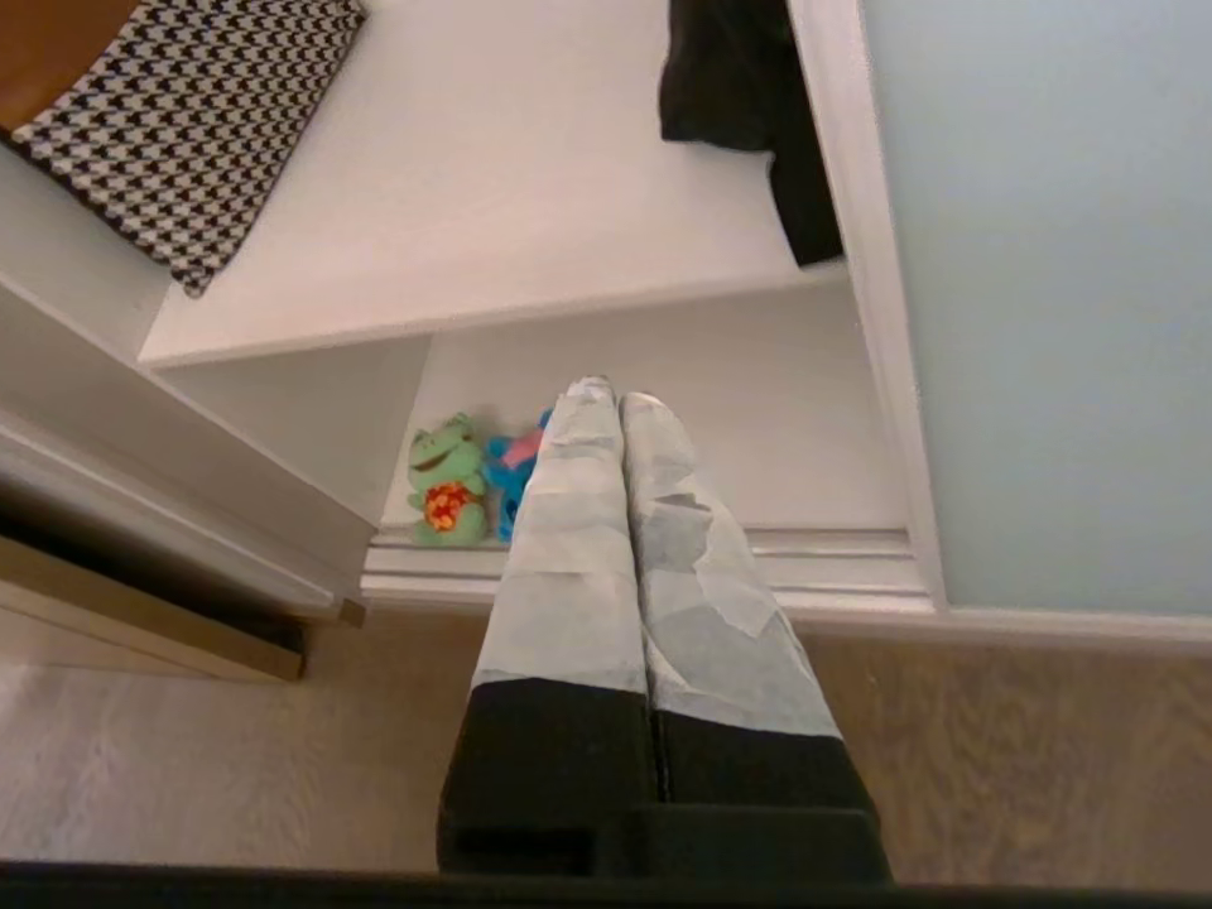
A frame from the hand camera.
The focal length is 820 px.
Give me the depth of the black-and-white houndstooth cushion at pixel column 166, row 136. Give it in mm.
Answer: 788 mm
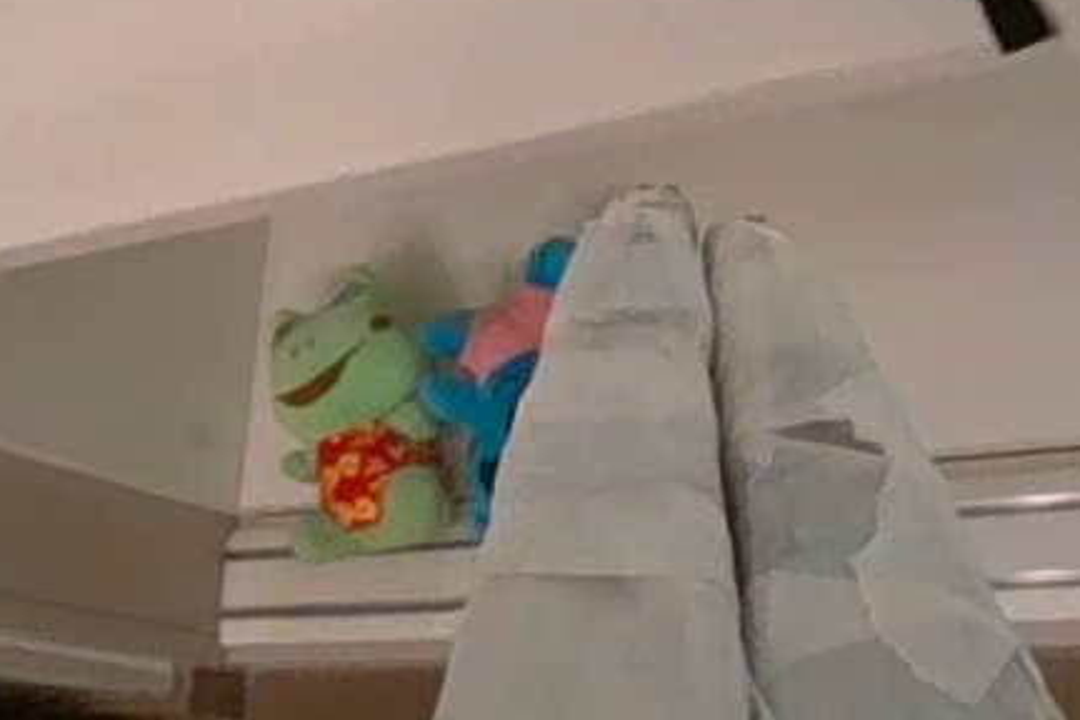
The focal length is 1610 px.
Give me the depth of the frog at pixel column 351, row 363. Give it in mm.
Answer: 1054 mm
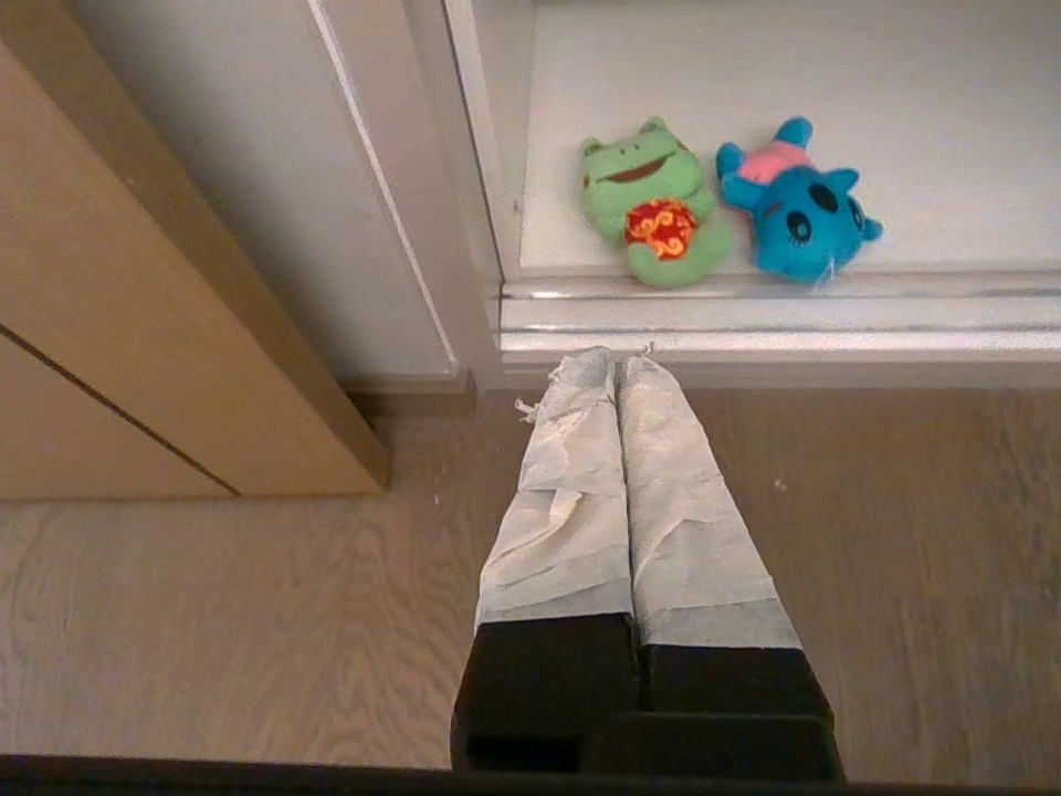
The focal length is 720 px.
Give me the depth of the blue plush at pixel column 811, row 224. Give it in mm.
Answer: 678 mm
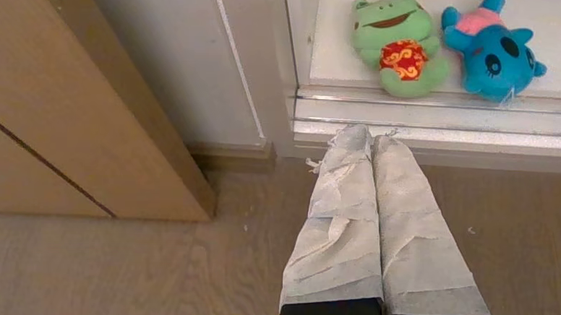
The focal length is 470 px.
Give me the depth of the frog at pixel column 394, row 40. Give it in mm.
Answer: 723 mm
